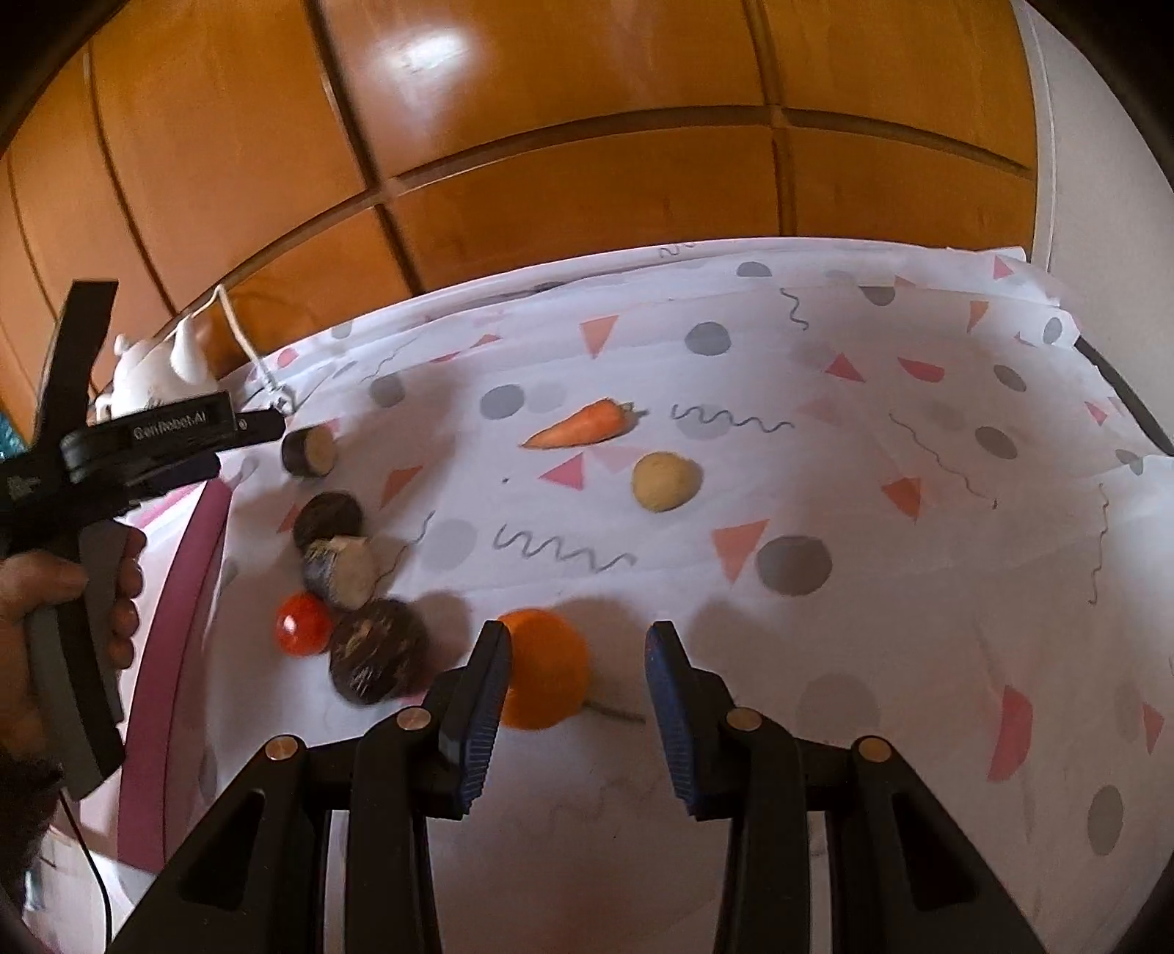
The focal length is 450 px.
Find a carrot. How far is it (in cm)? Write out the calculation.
Location: (605, 419)
Opposite edges: (525, 447), (631, 410)
Size in the image = sqrt((631 - 525)^2 + (447 - 410)^2) = 112 px
Physical size: about 6.2 cm
Distance = focal length * physical size / size in the image = 450 * 6.2 / 112 = 24.9 cm
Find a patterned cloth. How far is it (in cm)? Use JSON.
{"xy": [923, 544], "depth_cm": 15.0}
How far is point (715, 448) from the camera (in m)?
0.220
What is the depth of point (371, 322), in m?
0.402
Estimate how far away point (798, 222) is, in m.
0.337
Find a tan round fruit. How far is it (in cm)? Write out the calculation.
Location: (666, 481)
Opposite edges: (666, 452), (666, 510)
Size in the image = 510 - 452 = 58 px
Physical size: about 2.5 cm
Distance = focal length * physical size / size in the image = 450 * 2.5 / 58 = 19.4 cm
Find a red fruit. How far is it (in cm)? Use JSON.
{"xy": [303, 624], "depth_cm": 16.9}
